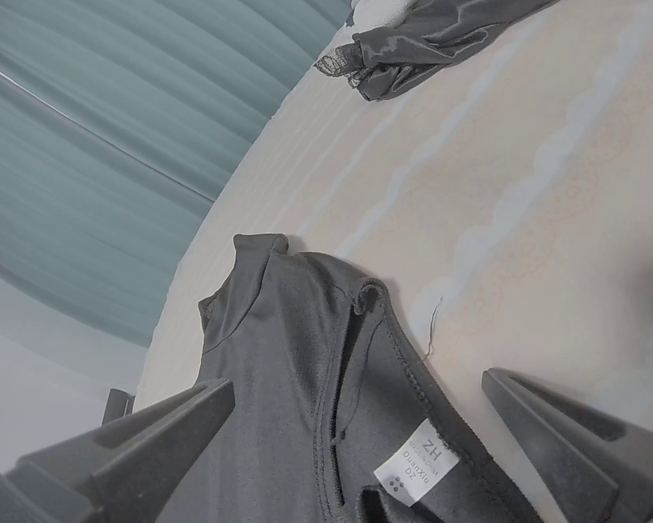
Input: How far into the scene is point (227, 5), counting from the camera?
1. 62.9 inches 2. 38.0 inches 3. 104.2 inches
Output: 2
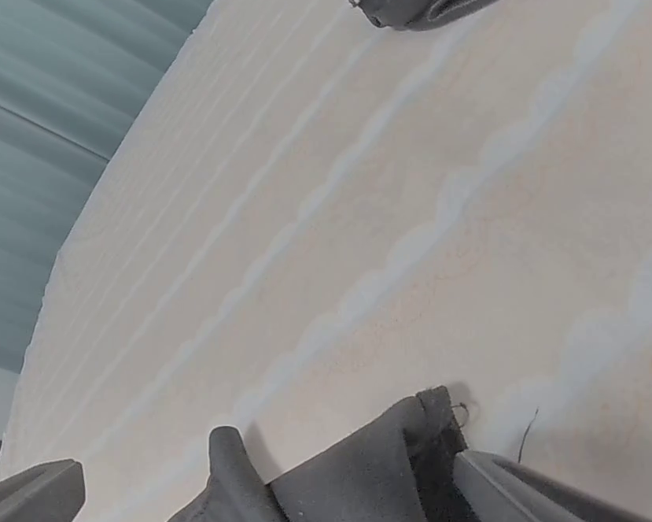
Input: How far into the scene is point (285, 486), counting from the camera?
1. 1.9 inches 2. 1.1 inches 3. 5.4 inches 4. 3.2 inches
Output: 3
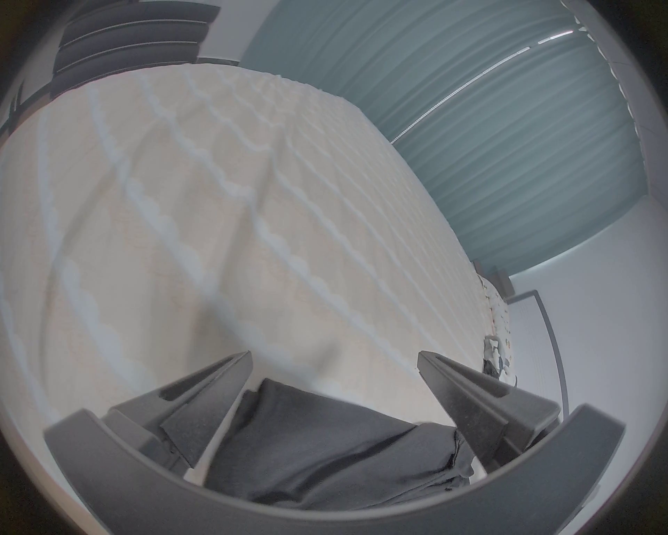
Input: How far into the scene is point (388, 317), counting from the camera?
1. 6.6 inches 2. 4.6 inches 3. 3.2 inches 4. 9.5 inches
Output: 4
